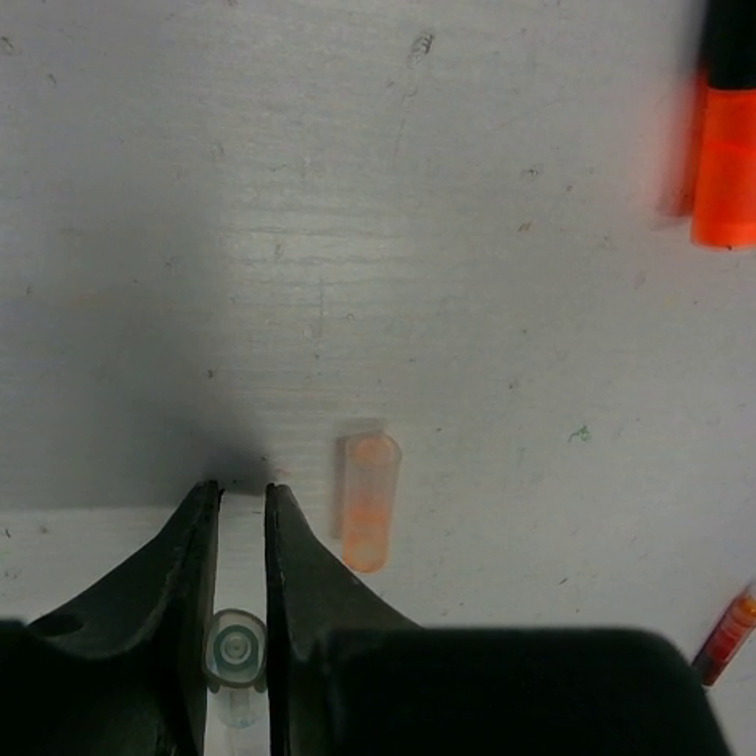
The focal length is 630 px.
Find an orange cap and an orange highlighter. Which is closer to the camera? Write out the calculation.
Orange cap: pixel (369, 503), depth ≈ 15.5 cm
Orange highlighter: pixel (742, 161), depth ≈ 11.7 cm
Depths: 11.7 < 15.5
Closer: orange highlighter
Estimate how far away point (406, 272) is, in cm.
12.8
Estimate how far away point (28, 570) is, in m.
0.150
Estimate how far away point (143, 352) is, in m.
0.124
